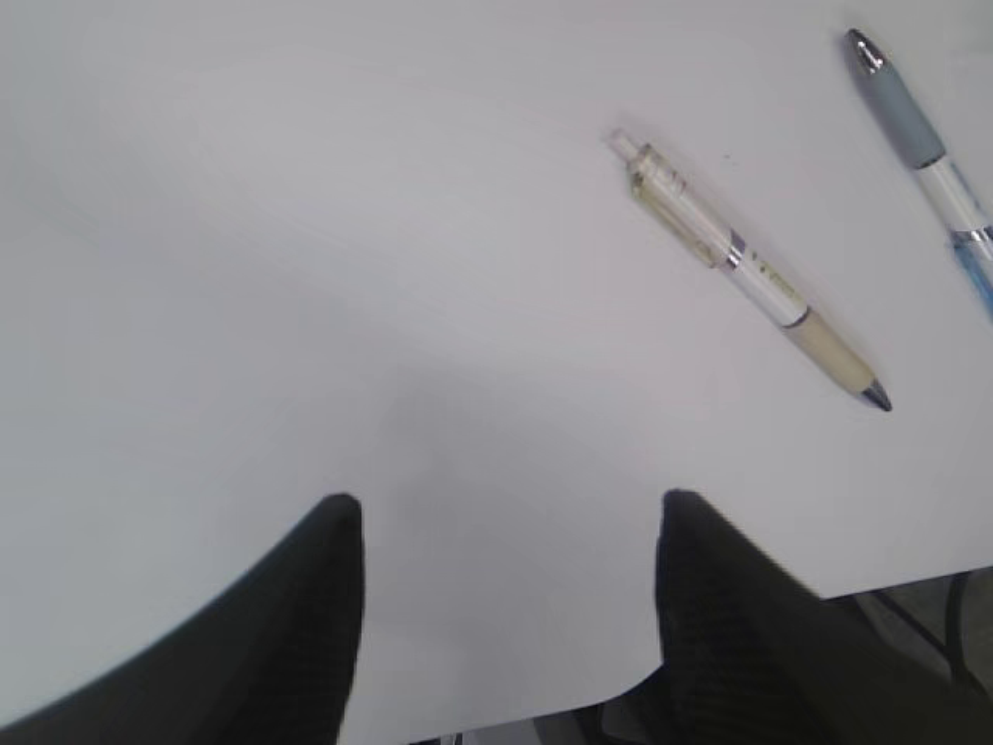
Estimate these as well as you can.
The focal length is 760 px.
Which direction should the beige-grip pen at (660, 187) be nudged, right or left, to bring it sideways toward the blue pen at (905, 123) in the picture?
(A) right
(B) left
Answer:
A
If this image were displayed mirrored, would the beige-grip pen at (660, 187) show up on the left or right half?
(A) left
(B) right
Answer:
A
If someone wants the gripper to back off from the blue pen at (905, 123), which way, right or left, should they move it in the camera's view?
(A) left
(B) right
Answer:
A
